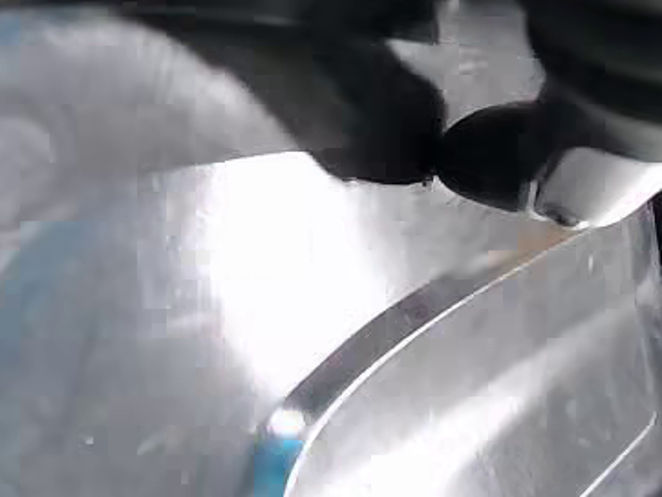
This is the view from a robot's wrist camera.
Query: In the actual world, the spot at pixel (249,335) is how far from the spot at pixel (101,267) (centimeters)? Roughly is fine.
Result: Around 3 cm.
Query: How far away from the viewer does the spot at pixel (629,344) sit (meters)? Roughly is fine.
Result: 0.21 m or so.
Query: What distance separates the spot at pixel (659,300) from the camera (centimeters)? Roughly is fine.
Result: Around 23 cm.
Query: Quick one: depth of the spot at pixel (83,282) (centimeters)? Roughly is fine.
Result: It's about 8 cm away.
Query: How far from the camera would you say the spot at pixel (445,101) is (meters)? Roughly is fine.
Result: The depth is 0.13 m.
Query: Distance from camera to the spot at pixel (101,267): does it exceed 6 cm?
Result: Yes
